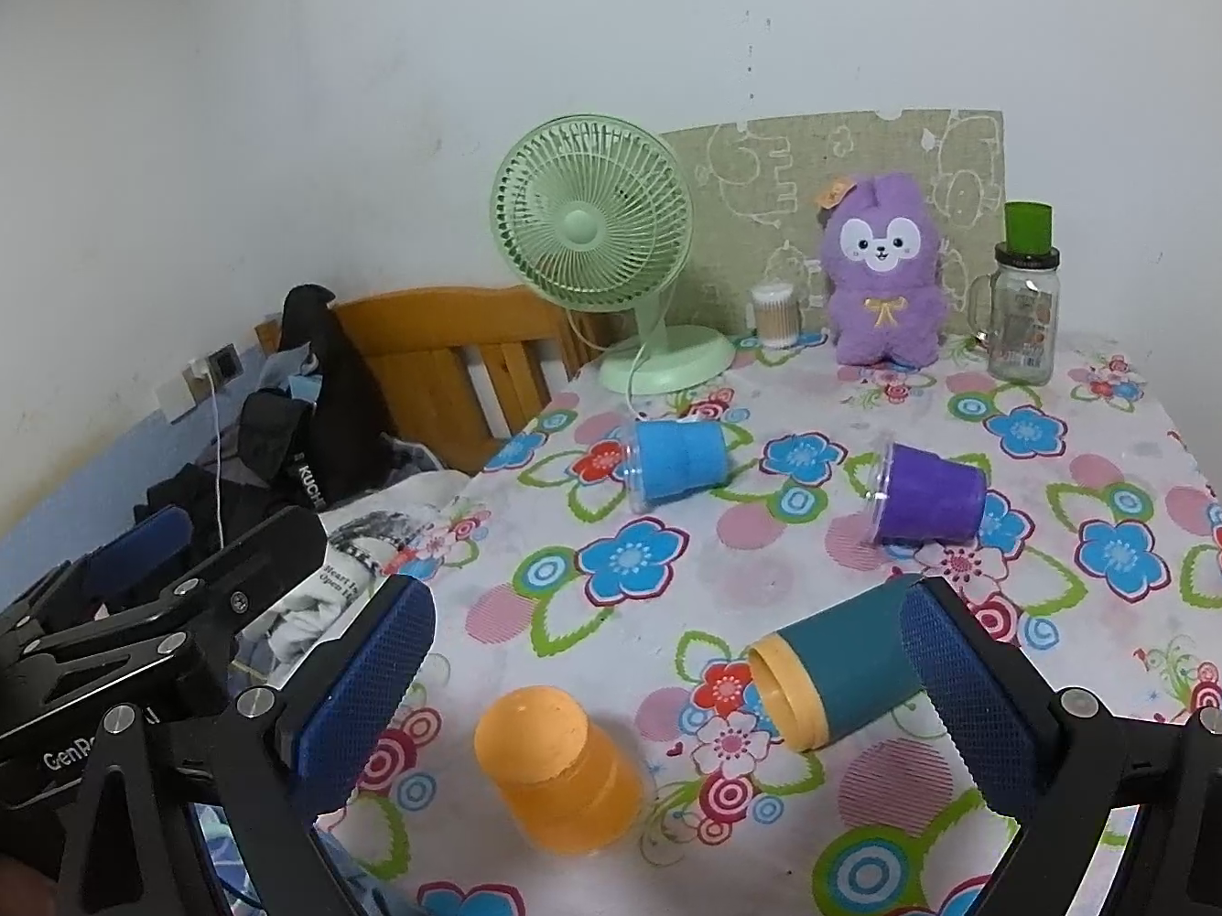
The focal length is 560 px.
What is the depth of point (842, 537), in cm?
38.8
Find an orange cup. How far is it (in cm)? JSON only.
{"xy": [570, 792], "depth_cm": 19.6}
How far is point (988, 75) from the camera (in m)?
0.479
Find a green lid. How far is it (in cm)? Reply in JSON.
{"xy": [1028, 221], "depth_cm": 44.0}
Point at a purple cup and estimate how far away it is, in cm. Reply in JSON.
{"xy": [922, 498], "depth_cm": 33.4}
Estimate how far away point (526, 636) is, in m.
0.361
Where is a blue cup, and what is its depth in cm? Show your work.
Position in the image: (672, 460)
Endpoints: (662, 419), (686, 495)
Size in the image = sqrt((686 - 662)**2 + (495 - 419)**2) = 80 px
True size ~ 6.6 cm
Depth = focal length * true size / size in the image = 560 * 6.6 / 80 = 46.2 cm
